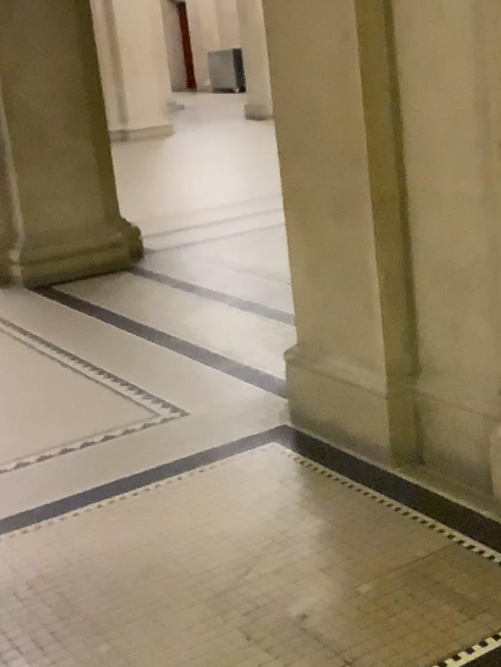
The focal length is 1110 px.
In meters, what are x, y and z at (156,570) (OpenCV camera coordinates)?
(-0.25, 0.64, 3.07)

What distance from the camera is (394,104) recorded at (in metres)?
3.35

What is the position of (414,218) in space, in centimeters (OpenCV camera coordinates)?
(51, -36, 341)

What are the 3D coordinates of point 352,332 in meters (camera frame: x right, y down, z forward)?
(0.34, -0.01, 3.65)

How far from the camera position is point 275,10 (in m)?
3.57

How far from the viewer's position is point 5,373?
5022 mm

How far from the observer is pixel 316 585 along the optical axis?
113 inches

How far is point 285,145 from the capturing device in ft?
12.1

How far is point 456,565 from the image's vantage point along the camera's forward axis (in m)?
2.90

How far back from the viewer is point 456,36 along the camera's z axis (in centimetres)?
301

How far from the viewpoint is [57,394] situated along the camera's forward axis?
4671 mm

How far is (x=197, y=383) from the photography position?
181 inches
